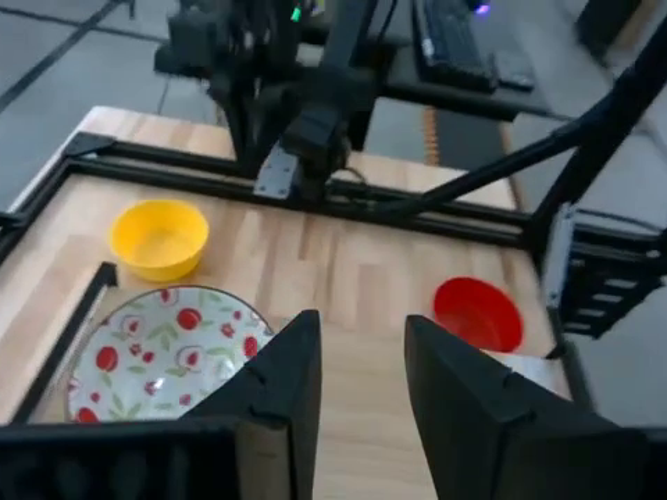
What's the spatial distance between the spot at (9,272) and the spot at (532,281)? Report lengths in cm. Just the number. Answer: 72.1
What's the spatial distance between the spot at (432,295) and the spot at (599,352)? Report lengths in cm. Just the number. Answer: 142.9
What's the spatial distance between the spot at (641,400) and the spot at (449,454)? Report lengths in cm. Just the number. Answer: 193.6
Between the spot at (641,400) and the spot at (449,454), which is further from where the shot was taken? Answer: spot at (641,400)
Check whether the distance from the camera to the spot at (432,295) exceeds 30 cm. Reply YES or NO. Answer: YES.
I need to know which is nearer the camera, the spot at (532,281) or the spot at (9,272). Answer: spot at (9,272)
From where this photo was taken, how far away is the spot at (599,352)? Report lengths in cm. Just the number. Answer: 171.7
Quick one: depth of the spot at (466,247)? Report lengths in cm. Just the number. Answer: 71.4
